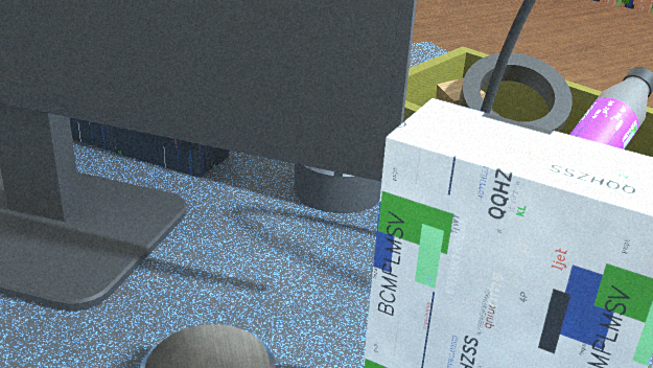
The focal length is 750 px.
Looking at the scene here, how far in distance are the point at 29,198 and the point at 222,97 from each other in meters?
0.226

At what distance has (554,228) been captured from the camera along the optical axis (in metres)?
0.344

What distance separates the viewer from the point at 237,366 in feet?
1.561

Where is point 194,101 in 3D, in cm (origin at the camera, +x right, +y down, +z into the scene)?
(-9.3, -5.8, 54.1)

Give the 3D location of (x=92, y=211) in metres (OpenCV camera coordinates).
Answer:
(-0.204, 0.024, 0.668)

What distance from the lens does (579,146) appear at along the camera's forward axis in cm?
37.0

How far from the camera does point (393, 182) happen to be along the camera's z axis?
37.9 cm

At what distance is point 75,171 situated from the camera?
65.3cm

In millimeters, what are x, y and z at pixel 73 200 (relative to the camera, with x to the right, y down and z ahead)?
(-217, 14, 659)

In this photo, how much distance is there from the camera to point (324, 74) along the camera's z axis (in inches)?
19.62

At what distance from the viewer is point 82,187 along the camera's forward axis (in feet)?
2.304

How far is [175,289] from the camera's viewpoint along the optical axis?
0.596 metres

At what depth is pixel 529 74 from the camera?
76.8cm

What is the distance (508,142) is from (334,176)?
0.325 m
